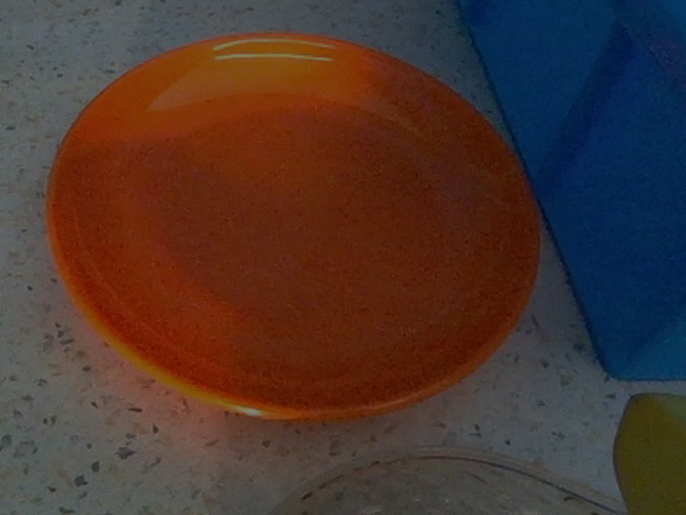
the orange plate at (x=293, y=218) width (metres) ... 0.15
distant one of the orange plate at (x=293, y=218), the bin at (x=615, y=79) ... orange plate
